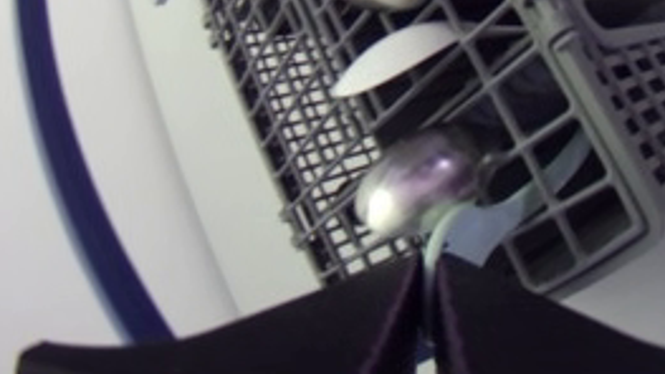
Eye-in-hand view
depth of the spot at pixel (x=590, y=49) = 127 mm.
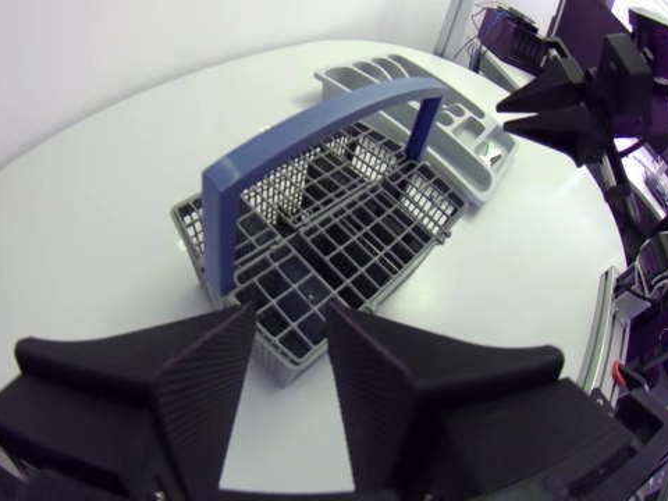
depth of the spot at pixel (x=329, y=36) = 764 mm.
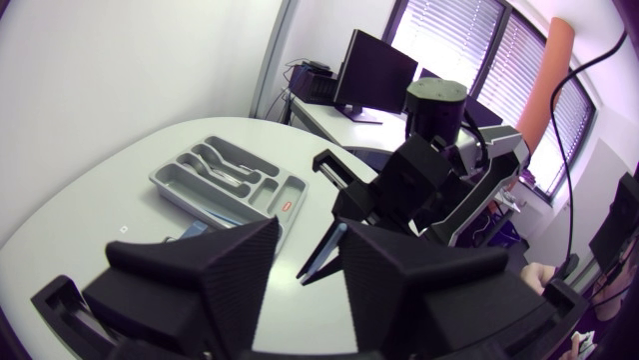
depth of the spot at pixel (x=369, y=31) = 1867 mm.
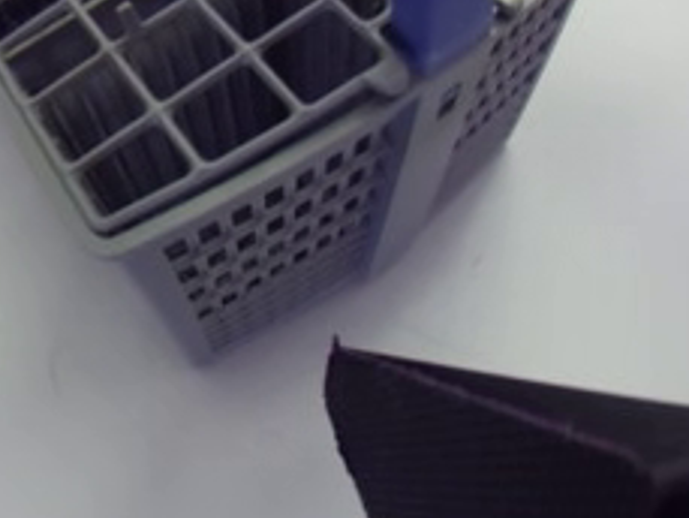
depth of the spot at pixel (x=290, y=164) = 125 mm.
